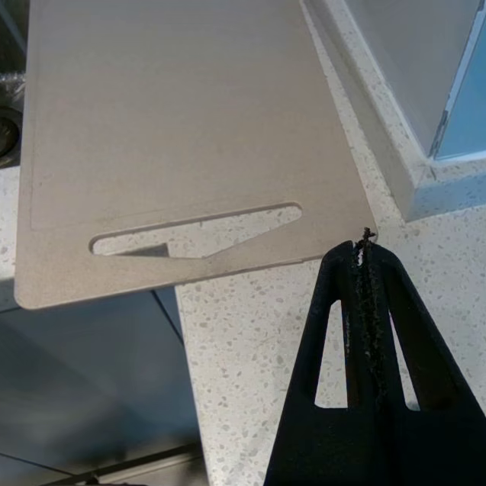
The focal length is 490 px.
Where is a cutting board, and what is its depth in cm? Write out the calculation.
Position in the image: (183, 134)
Edge pixels: (22, 154), (350, 154)
Size in pixels = 350 - 22 = 328 px
True size ~ 25.7 cm
Depth = focal length * true size / size in pixels = 490 * 25.7 / 328 = 38.4 cm
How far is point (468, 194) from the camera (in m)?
0.354
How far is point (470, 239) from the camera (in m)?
0.360
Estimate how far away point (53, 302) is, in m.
0.327
